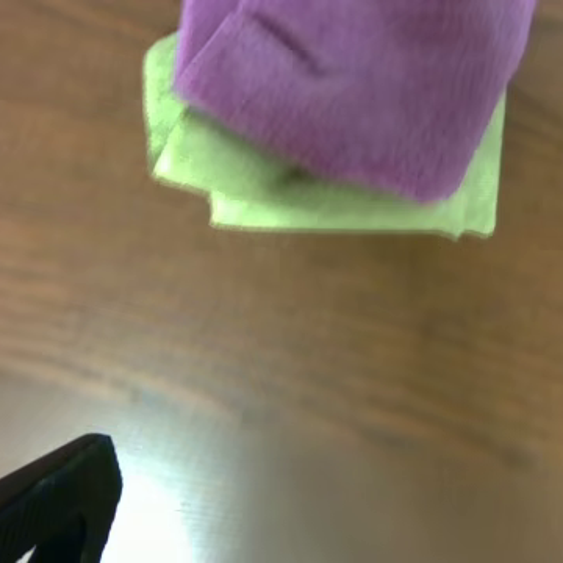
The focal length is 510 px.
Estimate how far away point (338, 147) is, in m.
0.22
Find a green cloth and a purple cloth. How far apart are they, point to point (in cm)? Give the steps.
Green cloth: pixel (268, 197), depth ≈ 23.5 cm
Purple cloth: pixel (354, 83), depth ≈ 21.9 cm
Offset in the image plane ≈ 6.1 cm
Depth offset = 23.5 - 21.9 = 1.6 cm
Straight-line distance = sqrt(offset in the image plane^2 + depth offset^2) = sqrt(6.1^2 + 1.6^2) = 6.3 cm
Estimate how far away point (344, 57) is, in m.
0.22
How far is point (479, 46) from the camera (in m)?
0.23
